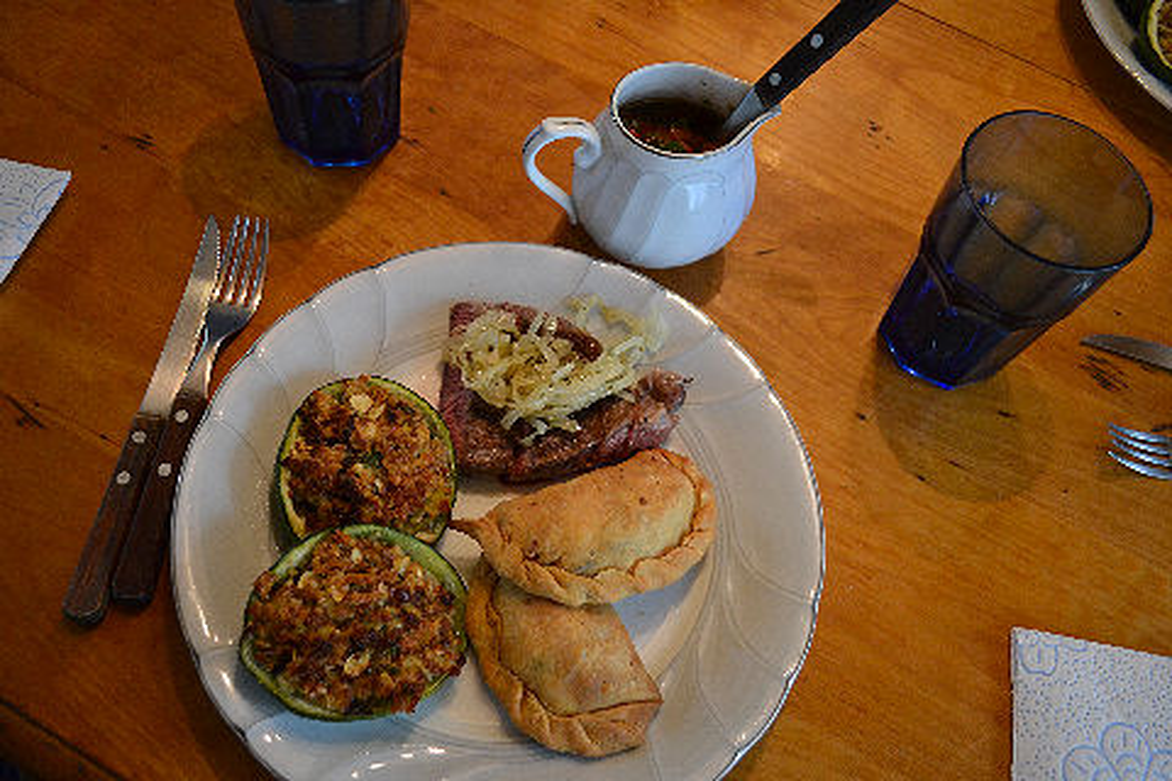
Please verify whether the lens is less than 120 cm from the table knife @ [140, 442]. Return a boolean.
True
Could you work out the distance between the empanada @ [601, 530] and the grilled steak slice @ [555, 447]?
~5.4 cm
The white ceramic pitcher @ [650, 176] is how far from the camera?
~56.4 cm
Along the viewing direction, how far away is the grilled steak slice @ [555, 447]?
~55.6 cm
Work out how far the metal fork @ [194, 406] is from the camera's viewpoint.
~54.8 cm
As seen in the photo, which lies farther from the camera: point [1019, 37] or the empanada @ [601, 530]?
Point [1019, 37]
